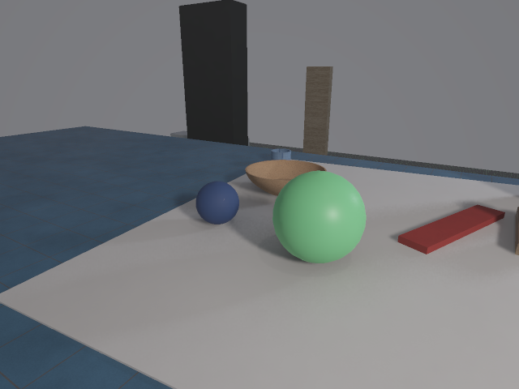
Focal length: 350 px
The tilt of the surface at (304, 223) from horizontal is 77°.
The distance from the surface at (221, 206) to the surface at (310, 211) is 10 cm.
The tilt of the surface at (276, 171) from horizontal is 46°.
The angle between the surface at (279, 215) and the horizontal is 78°.
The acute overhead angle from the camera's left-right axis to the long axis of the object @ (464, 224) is 34°.
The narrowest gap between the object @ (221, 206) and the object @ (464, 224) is 14 cm.
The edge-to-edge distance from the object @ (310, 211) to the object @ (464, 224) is 5 cm.
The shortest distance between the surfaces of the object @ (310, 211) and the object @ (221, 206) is 5 cm.
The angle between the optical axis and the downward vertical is 71°.
